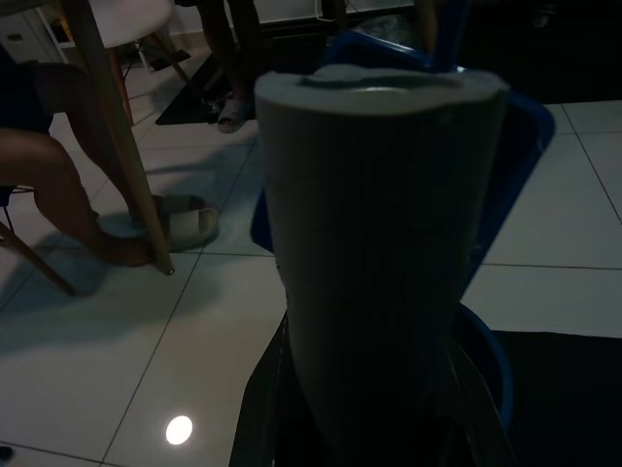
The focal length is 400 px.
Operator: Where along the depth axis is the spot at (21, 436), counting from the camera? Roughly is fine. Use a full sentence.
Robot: Seen from the camera, the spot at (21, 436) lies at a depth of 83 centimetres.
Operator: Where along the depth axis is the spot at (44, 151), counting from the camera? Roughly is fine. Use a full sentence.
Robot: Seen from the camera, the spot at (44, 151) lies at a depth of 82 centimetres.
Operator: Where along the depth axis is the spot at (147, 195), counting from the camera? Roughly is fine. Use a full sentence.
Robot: Seen from the camera, the spot at (147, 195) lies at a depth of 97 centimetres.
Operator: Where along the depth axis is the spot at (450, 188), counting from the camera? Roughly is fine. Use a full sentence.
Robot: Seen from the camera, the spot at (450, 188) lies at a depth of 6 centimetres.
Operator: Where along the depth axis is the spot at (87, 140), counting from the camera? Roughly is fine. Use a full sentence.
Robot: Seen from the camera, the spot at (87, 140) lies at a depth of 104 centimetres.
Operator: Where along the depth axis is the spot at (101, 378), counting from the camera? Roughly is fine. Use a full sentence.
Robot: Seen from the camera, the spot at (101, 378) lies at a depth of 89 centimetres.
